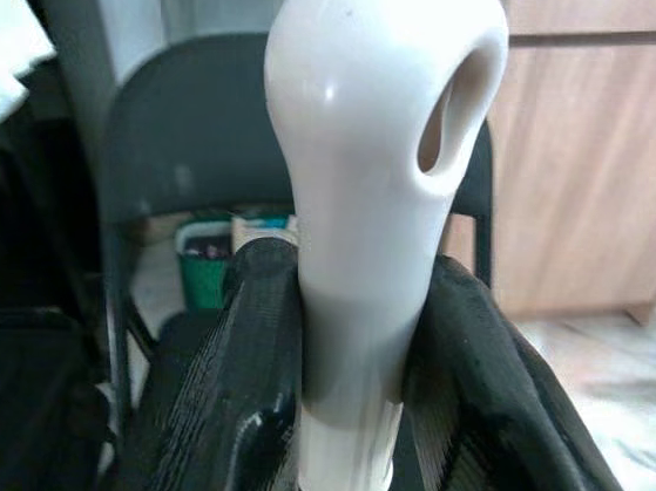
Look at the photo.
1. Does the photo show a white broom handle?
Yes
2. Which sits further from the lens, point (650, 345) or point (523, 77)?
point (650, 345)
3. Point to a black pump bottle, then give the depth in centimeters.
Not in view
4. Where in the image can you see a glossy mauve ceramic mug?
Not in view
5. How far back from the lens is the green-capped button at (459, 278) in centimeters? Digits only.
Not visible
